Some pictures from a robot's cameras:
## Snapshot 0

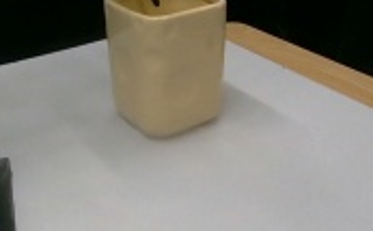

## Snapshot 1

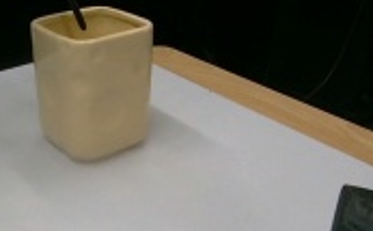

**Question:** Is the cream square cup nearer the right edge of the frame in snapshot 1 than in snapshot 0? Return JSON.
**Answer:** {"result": "no"}

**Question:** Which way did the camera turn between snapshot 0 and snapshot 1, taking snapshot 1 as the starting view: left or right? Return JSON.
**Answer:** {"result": "left"}

